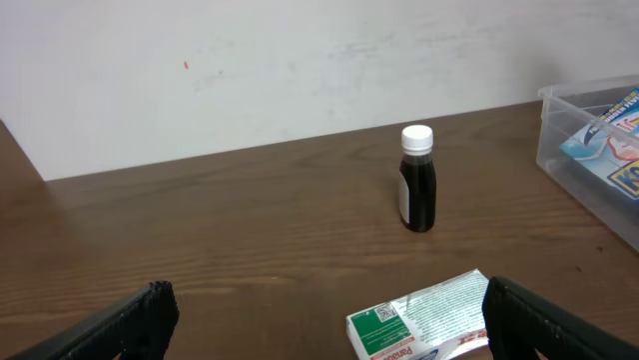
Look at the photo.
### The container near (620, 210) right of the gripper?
yes

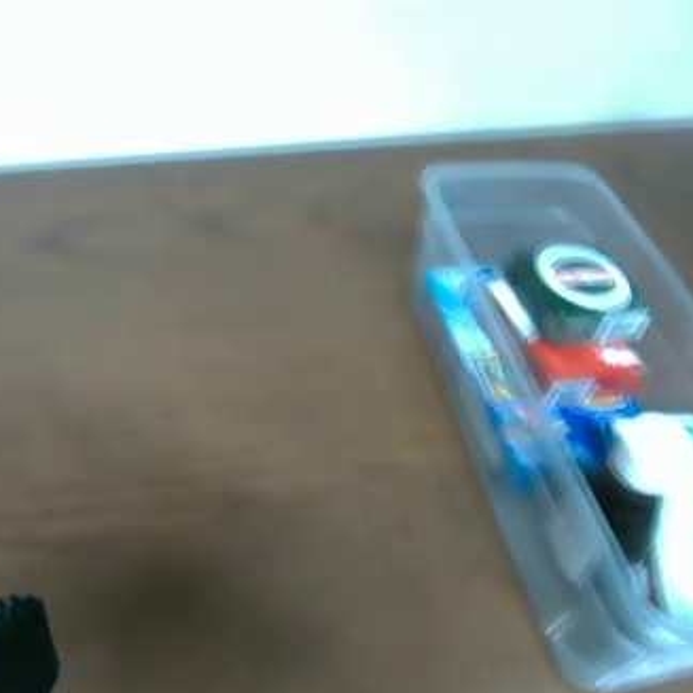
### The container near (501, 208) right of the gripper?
yes

